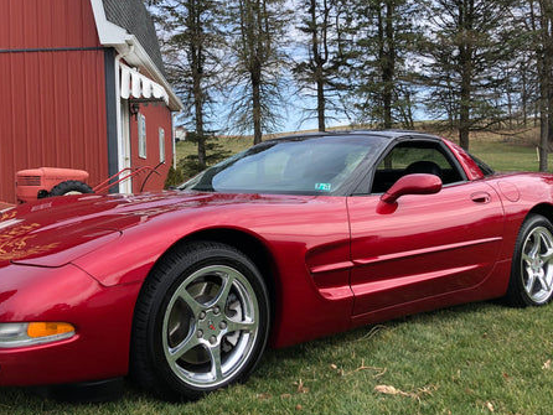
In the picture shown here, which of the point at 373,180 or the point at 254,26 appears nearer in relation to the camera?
the point at 373,180

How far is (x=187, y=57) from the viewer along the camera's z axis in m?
27.6

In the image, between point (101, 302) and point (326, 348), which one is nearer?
point (101, 302)

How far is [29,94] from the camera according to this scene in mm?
9208

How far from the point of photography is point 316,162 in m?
3.30

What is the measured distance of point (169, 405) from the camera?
222 cm

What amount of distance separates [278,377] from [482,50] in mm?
23791

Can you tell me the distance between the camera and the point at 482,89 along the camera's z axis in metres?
23.7

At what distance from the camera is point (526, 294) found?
3806 millimetres

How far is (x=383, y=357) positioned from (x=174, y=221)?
130cm

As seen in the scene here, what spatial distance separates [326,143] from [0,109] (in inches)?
308

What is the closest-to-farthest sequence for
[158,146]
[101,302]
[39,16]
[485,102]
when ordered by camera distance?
[101,302] < [39,16] < [158,146] < [485,102]

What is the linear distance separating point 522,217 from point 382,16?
24160 millimetres

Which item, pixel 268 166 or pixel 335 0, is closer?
pixel 268 166

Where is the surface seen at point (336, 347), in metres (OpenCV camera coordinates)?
(0.32, 0.74, 2.98)

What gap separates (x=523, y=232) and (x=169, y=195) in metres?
2.40

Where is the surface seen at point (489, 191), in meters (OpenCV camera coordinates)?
(1.39, -0.11, 3.69)

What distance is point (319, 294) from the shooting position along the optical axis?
2.63 metres

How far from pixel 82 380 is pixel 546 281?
332cm

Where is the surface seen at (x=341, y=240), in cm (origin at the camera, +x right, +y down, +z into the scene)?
(32, 16, 273)

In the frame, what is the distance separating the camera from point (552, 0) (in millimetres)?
22894

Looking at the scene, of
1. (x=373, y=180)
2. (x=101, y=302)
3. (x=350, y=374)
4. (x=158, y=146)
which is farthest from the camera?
(x=158, y=146)

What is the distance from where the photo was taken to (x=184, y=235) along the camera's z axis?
2256mm
